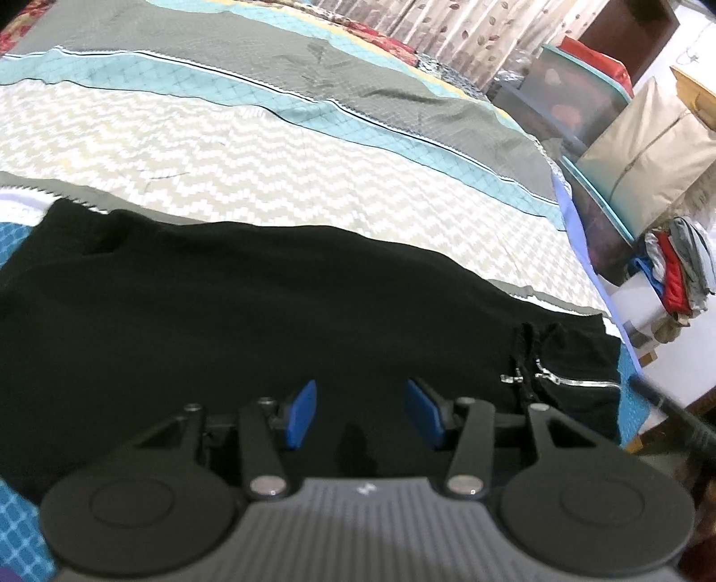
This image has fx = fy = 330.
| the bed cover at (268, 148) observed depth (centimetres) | 36.5 |
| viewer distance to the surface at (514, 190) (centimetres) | 66.6 |
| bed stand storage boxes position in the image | (577, 98) |
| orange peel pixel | no orange peel visible |
